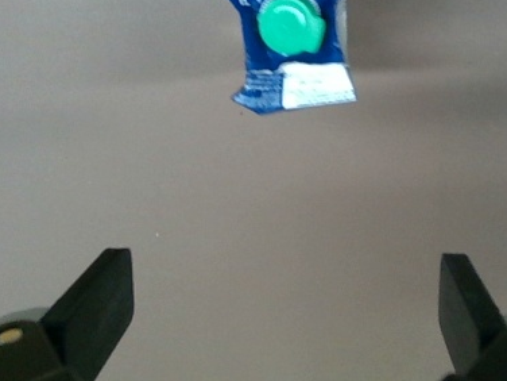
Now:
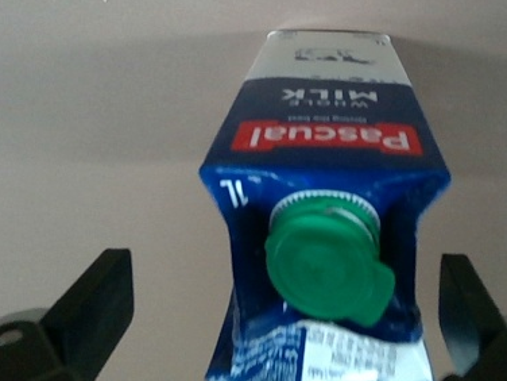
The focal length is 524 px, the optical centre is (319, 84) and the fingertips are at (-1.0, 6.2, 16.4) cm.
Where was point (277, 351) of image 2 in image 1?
[268, 86]
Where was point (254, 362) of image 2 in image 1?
[257, 88]
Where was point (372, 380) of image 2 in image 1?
[321, 91]
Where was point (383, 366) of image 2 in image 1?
[326, 81]
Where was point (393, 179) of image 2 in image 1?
out of view
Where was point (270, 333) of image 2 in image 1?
[264, 70]
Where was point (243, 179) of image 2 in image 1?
out of view
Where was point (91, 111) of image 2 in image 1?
[140, 42]
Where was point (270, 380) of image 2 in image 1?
[266, 102]
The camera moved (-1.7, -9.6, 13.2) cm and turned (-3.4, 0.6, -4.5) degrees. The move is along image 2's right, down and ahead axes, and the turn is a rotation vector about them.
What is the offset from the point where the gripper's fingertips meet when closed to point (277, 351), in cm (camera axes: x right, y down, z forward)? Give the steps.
In image 1: (268, 86)
Lens distortion: small
Corrected for the turn = (268, 86) rotated by (3.4, -0.6, 4.5) degrees = (264, 51)
Disparity in y = 51 - 351 = -300 px
Pixels from centre = 51 - 84 = -33 px
Depth = (focal length × move down - pixels from centre × move ahead) / disparity = (524 × (-9.6) - (-33) × 13.2) / (-300) = (-5030.4 - (-435.6)) / (-300) = -4594.8 / (-300) = 15.3 cm
Right of the camera = (x - centre x) × depth / focal length = (277 - 319) × 15.3 / 524 = -1.2 cm
Down from the camera = (y - centre y) × depth / focal length = (351 - 84) × 15.3 / 524 = 7.8 cm
Offset = (right, down, depth) - fingertips = (-1.2, 7.8, 15.3) - (-1.0, 6.2, 16.4) = (-0.2, 1.6, -1.1) cm
Between the fingers? maybe
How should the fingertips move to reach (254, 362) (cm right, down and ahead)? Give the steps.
In image 1: (257, 88)
Lens distortion: small
Corrected for the turn = (257, 88) rotated by (3.4, -0.6, 4.5) degrees = (252, 52)
Disparity in y = 52 - 362 = -310 px
Pixels from centre = 52 - 84 = -32 px
Depth = (focal length × move down - pixels from centre × move ahead) / disparity = (524 × (-9.6) - (-32) × 13.2) / (-310) = (-5030.4 - (-422.4)) / (-310) = -4608 / (-310) = 14.9 cm
Right of the camera = (x - centre x) × depth / focal length = (254 - 319) × 14.9 / 524 = -1.8 cm
Down from the camera = (y - centre y) × depth / focal length = (362 - 84) × 14.9 / 524 = 7.9 cm
Offset = (right, down, depth) - fingertips = (-1.8, 7.9, 14.9) - (-1.0, 6.2, 16.4) = (-0.8, 1.7, -1.5) cm
Between the fingers? maybe
